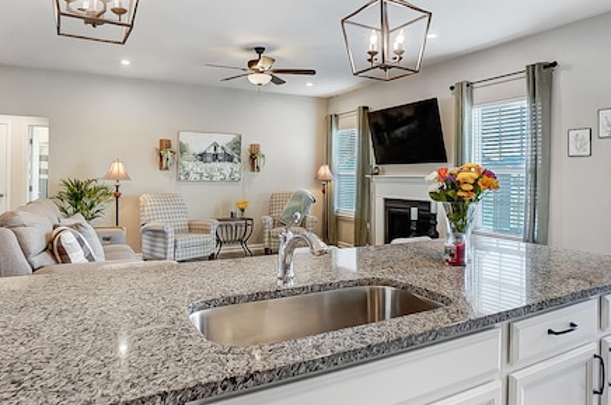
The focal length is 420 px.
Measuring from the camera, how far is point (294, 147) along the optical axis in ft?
24.5

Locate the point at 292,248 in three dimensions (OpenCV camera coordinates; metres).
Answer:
(-0.05, 0.17, 1.54)

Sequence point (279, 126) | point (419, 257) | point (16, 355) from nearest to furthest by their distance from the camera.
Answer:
point (16, 355) → point (419, 257) → point (279, 126)

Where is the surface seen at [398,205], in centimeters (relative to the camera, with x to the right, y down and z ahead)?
(135, 3, 600)

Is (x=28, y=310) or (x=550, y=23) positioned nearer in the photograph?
(x=28, y=310)

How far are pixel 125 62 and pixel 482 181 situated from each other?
504 cm

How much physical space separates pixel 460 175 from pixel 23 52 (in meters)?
5.37

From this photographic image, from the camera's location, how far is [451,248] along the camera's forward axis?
1872mm

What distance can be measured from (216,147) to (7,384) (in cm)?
623

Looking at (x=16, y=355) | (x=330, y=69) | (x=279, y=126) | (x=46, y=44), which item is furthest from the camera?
(x=279, y=126)

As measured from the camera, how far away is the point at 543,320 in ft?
4.38

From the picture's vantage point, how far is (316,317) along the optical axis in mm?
1555

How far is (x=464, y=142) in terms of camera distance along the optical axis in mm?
4835

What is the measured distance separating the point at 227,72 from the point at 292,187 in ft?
7.89

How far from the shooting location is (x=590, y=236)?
3.81 metres

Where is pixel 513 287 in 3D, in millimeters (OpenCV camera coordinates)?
(733, 299, 1462)

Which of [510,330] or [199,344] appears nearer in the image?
[199,344]

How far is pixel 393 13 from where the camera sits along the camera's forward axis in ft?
12.1

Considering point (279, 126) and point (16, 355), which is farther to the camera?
point (279, 126)

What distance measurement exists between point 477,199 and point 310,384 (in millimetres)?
1267

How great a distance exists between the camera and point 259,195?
23.6 feet

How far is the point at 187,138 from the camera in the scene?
6.59 m

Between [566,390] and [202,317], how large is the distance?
1.25 meters
